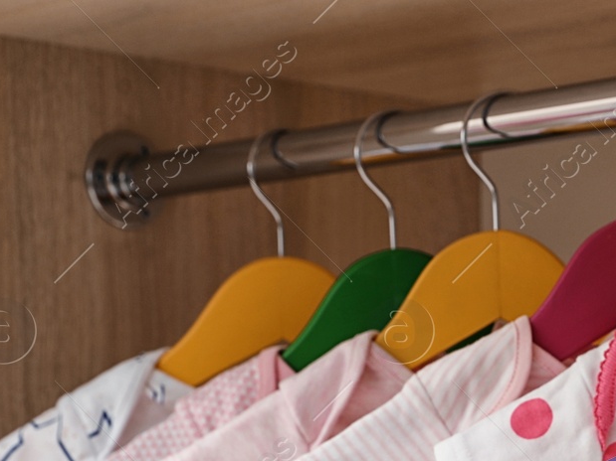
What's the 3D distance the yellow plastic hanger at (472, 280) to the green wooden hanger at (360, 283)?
approx. 75mm
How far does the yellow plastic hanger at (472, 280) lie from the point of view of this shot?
approx. 1136mm
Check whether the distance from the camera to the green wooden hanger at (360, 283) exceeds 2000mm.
no
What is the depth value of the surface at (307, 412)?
approx. 1160mm
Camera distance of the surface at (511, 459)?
approx. 1028mm
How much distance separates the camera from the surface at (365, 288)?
approx. 1179mm
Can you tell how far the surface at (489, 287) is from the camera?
approx. 1139mm
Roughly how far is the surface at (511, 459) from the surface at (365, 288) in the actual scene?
approx. 198mm
